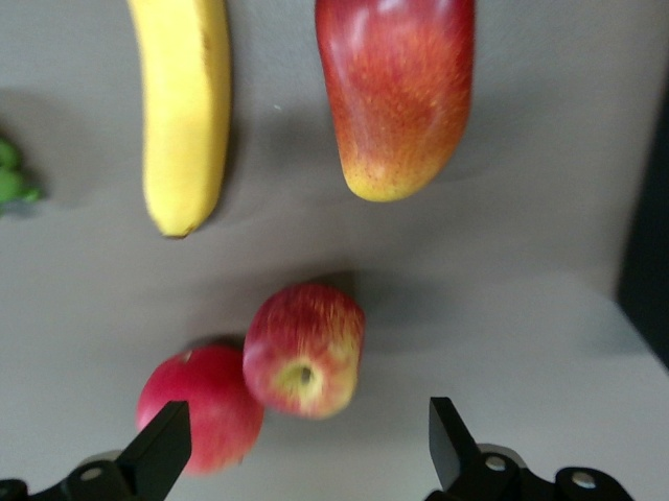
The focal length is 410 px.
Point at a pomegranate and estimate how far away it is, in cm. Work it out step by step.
Location: (204, 408)
Opposite edges: (175, 356), (220, 468)
Apparent span = √((220 − 175)² + (468 − 356)²) = 121 px
True span ≈ 7.3 cm
Depth = focal length × true span ÷ apparent span = 410 × 7.3 ÷ 121 = 24.7 cm
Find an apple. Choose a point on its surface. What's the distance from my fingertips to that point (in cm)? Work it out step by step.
Where the fingertips would meet: pixel (312, 407), depth ≈ 16.4 cm
Apple: pixel (304, 350), depth ≈ 20.5 cm
Ahead = object depth − fingertip depth = 20.5 − 16.4 = 4.1 cm
Right of the fingertips ≈ -0.6 cm
Down from the fingertips ≈ -1.4 cm
Total distance = √(ahead² + right² + down²) = √(4.1² + (-0.6)² + (-1.4)²) = 4.4 cm
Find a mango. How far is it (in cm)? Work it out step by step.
Location: (397, 94)
Opposite edges: (329, 101), (470, 101)
Apparent span = 470 − 329 = 141 px
True span ≈ 5.8 cm
Depth = focal length × true span ÷ apparent span = 410 × 5.8 ÷ 141 = 16.9 cm
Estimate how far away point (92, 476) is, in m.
0.101
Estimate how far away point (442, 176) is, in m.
0.223
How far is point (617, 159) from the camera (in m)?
0.214
